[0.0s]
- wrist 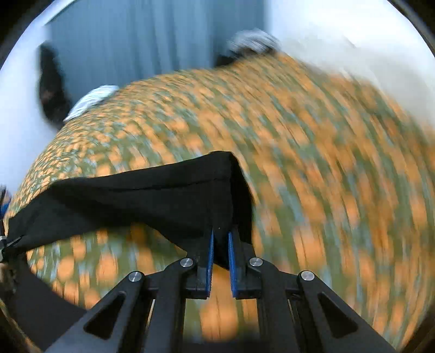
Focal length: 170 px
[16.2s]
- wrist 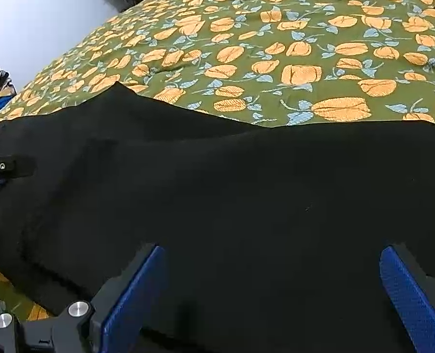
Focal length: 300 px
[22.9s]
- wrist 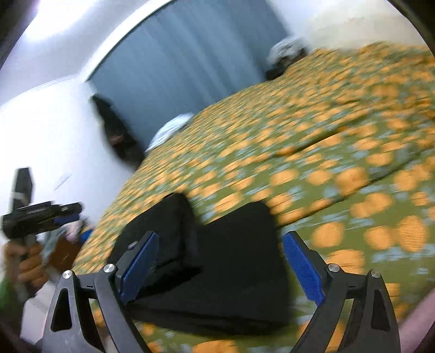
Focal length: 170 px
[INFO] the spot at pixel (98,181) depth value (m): 1.96
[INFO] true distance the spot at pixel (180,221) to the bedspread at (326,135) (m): 0.37
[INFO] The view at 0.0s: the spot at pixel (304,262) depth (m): 0.19
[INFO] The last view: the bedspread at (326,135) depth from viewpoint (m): 0.32
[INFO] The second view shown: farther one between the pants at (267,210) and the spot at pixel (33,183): spot at pixel (33,183)
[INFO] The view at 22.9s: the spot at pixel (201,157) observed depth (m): 0.58
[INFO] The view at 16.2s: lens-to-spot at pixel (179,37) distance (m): 0.49
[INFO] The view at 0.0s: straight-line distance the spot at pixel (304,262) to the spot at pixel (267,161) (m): 0.21
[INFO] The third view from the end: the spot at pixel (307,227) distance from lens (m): 0.22
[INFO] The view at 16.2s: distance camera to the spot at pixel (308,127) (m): 0.19
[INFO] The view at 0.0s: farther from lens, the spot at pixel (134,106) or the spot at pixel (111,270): spot at pixel (134,106)
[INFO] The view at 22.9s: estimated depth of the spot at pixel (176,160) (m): 0.74
